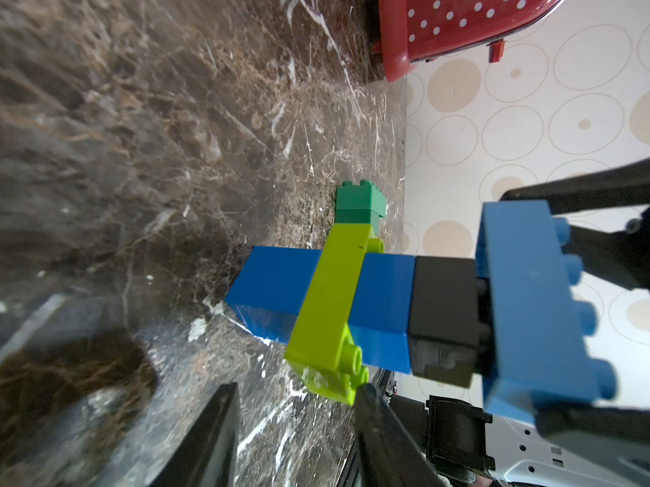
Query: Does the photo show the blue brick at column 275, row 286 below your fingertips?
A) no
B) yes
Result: A)
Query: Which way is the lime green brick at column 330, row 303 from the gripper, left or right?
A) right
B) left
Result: A)
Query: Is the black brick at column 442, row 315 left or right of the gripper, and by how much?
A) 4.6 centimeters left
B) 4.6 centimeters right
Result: B)
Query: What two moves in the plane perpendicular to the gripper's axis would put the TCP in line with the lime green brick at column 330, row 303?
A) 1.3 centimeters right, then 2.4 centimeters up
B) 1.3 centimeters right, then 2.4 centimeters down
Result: A)
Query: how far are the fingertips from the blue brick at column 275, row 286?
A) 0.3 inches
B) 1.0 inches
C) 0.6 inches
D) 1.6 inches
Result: D)
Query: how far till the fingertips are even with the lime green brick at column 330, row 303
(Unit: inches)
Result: 0.7 inches
